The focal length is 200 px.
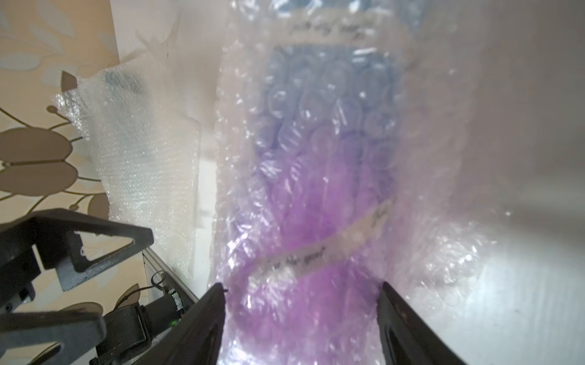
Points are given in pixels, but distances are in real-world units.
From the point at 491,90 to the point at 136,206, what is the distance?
0.578 m

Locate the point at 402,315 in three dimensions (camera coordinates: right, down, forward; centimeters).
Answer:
(3.9, 4.6, 7.4)

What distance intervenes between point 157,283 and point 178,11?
0.573m

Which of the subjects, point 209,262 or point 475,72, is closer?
point 475,72

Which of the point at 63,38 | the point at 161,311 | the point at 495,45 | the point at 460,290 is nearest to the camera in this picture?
the point at 495,45

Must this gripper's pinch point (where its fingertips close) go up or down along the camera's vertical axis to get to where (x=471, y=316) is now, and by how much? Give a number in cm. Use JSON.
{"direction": "down", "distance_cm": 2.5}

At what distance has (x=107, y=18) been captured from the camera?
0.550 meters

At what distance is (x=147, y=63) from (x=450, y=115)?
17.39 inches

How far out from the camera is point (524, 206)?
3.95 inches

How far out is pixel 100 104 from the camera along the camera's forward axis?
423 mm

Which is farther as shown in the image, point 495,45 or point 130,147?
point 130,147

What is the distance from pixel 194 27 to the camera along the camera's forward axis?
258 mm

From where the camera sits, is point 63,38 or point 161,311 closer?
point 161,311

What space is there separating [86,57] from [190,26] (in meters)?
0.503

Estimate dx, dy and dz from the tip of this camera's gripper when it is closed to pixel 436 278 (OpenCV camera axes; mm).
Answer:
(89, 8, 34)

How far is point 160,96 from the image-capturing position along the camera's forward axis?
342 mm

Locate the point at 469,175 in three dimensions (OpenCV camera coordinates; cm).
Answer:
(9.5, -0.2, 11.2)

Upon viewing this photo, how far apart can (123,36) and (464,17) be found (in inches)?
24.45

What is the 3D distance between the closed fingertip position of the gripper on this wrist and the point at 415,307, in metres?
0.098

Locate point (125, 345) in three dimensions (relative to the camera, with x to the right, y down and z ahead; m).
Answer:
(-0.327, 0.297, 0.392)

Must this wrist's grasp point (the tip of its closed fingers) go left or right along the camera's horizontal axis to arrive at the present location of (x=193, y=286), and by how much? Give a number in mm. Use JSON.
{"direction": "left", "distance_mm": 194}

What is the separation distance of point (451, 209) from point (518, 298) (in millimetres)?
51

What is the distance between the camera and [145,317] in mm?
420

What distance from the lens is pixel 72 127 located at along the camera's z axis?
53.7 centimetres

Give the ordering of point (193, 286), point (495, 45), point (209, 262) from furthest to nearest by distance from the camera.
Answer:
point (193, 286) > point (209, 262) > point (495, 45)

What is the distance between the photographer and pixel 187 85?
286 millimetres

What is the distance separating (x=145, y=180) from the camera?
0.420 metres
